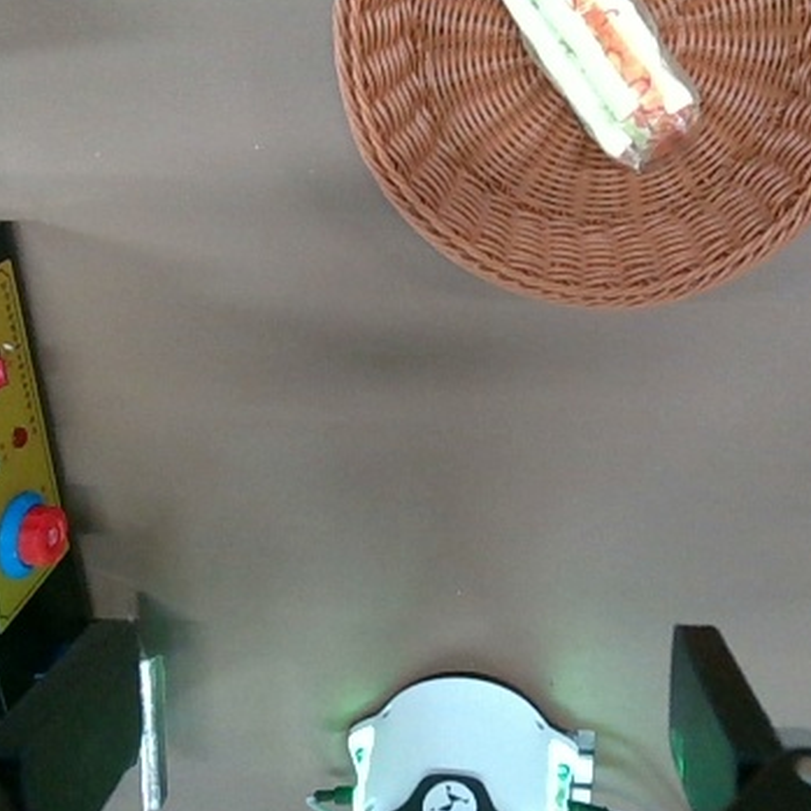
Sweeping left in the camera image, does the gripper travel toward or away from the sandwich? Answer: away from
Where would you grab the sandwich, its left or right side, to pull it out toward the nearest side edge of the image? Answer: right
